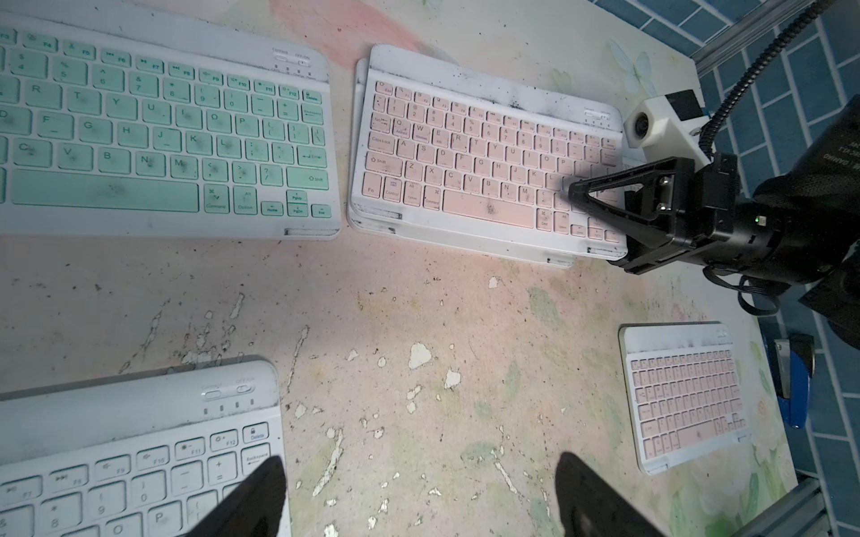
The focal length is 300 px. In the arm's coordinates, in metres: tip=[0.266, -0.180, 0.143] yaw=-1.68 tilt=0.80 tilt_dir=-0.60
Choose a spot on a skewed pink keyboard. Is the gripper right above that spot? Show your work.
Skewed pink keyboard: pixel (458, 159)
Where the gripper would land: (342, 395)
Gap right in the picture ≈ 0.083 m
Gap up in the picture ≈ 0.178 m
Picture right, in the arm's axes = (cos(yaw), sin(yaw)) = (cos(-1.68), sin(-1.68)) = (-0.109, -0.994)
Picture up, in the arm's axes = (-sin(yaw), cos(yaw)) = (0.994, -0.109)
Move = gap right · picture right + gap up · picture up = 0.083 · (-0.109, -0.994) + 0.178 · (0.994, -0.109) = (0.168, -0.102) m
Goal = tip + move = (0.266, -0.180) + (0.168, -0.102) = (0.434, -0.282) m
Length of the move = √(0.168² + (-0.102)²) = 0.197 m
Lined up (within 0.02 m)? 0.197 ≥ 0.02, so no
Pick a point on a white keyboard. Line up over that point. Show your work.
White keyboard: pixel (688, 412)
Where the gripper would land: (342, 395)
Gap right in the picture ≈ 0.415 m
Gap up in the picture ≈ -0.044 m
Picture right, in the arm's axes = (cos(yaw), sin(yaw)) = (cos(-1.68), sin(-1.68)) = (-0.109, -0.994)
Picture up, in the arm's axes = (-sin(yaw), cos(yaw)) = (0.994, -0.109)
Move = gap right · picture right + gap up · picture up = 0.415 · (-0.109, -0.994) + (-0.044) · (0.994, -0.109) = (-0.089, -0.408) m
Goal = tip + move = (0.266, -0.180) + (-0.089, -0.408) = (0.177, -0.588) m
Length of the move = √((-0.089)² + (-0.408)²) = 0.418 m
Lined up already (within 0.02 m)? 0.418 ≥ 0.02, so no
